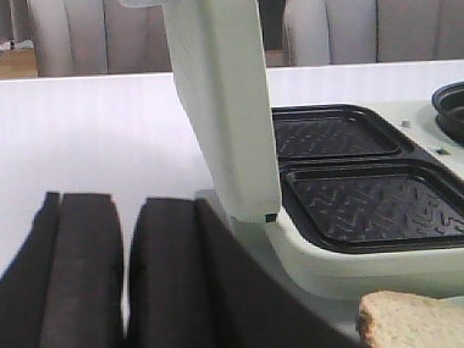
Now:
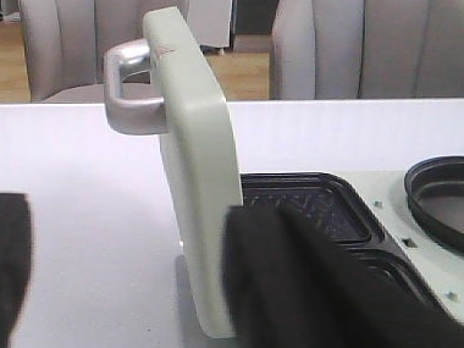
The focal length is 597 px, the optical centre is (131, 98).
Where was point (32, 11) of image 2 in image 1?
[41, 14]
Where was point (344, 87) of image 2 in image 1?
hidden
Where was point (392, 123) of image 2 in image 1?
[414, 80]
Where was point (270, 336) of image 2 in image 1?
on the gripper
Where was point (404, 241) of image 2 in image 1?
[437, 151]
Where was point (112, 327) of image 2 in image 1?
hidden
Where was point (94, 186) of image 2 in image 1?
[108, 139]
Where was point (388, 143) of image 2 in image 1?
[411, 95]
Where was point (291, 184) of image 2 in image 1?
[312, 115]
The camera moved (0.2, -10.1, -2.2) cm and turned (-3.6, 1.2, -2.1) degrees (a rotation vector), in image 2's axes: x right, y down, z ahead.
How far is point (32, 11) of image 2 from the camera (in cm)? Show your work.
Same point in image 1: (41, 14)
Lens distortion: small
Corrected for the turn = (41, 14) rotated by (3.6, -1.2, 2.1) degrees = (31, -29)
Shift in y = -29 - 11 = -40 px
Pixels from centre = -29 - 98 = -127 px
Depth = (focal length * move down - pixels from centre * move ahead) / shift = (597 * (-10.1) - (-127) * (-2.2)) / (-40) = (-6029.7 - 279.4) / (-40) = -6309.1 / (-40) = 157.7 cm
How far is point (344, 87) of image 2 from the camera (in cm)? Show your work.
Same point in image 1: hidden, so can't triangulate
Depth by eye ≈ 141.4 cm
